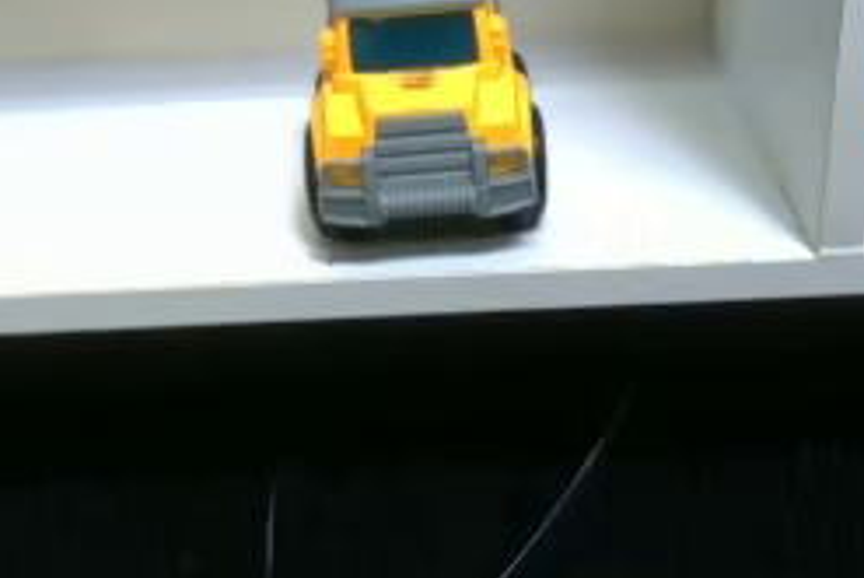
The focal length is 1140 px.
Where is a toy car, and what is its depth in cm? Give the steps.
Location: (428, 148)
Opposite edges: (320, 82), (526, 70)
Size in pixels = sqrt((526 - 320)^2 + (82 - 70)^2) = 206 px
Actual size ≈ 5.2 cm
Distance from the camera = focal length * actual size / size in pixels = 1140 * 5.2 / 206 = 28.8 cm
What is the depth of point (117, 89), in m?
0.420
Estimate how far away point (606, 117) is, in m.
0.376
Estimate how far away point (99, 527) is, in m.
0.362
